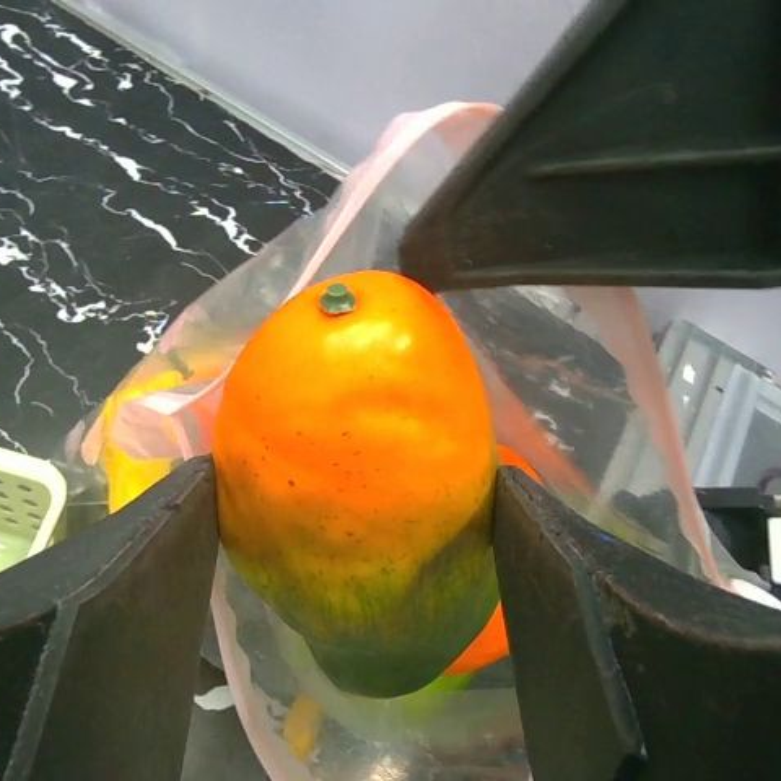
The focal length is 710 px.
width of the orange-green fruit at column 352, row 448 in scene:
5.2cm.
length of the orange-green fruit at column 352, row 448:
8.2cm.
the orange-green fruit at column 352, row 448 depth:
11.9cm.
